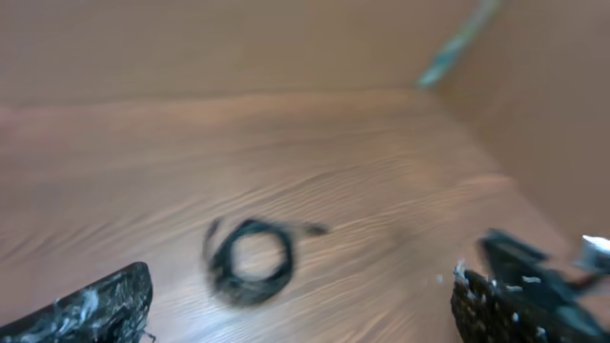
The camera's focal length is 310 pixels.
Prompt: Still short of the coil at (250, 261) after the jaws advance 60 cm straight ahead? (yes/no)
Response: no

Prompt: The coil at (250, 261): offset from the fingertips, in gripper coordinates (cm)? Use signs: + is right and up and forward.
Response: [-8.7, -26.6, 30.1]

